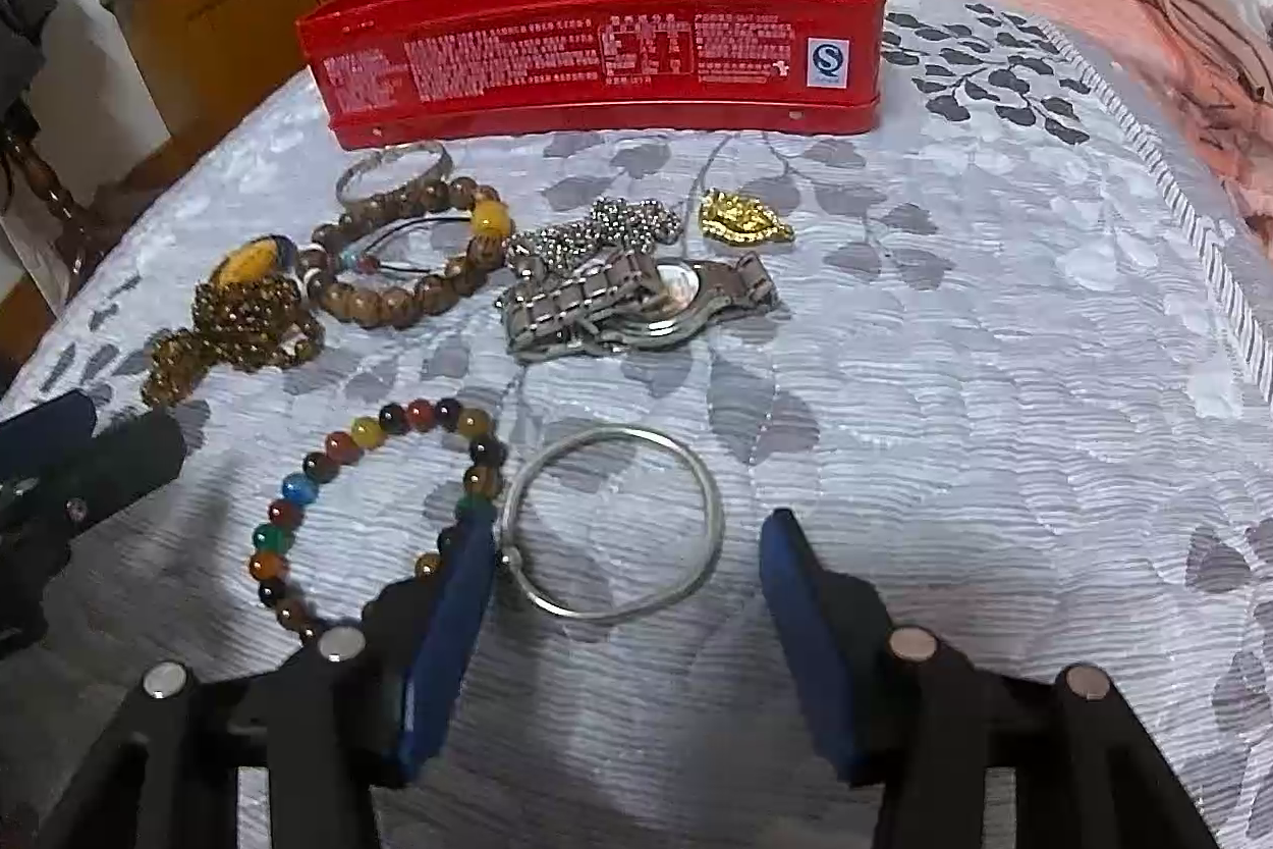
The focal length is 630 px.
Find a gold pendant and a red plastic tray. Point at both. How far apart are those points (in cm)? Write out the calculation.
Gold pendant: at (729, 217), depth ≈ 18.4 cm
Red plastic tray: at (702, 10), depth ≈ 18.9 cm
Offset across the image ≈ 7.8 cm
Depth offset = 18.9 − 18.4 = 0.5 cm
Straight-line distance = √(offset across the image² + depth offset²) = √(7.8² + 0.5²) = 7.8 cm
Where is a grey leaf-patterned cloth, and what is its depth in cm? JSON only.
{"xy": [1035, 396], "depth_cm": 13.3}
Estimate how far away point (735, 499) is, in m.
0.13
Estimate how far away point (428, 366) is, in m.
0.16
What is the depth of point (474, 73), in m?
0.22
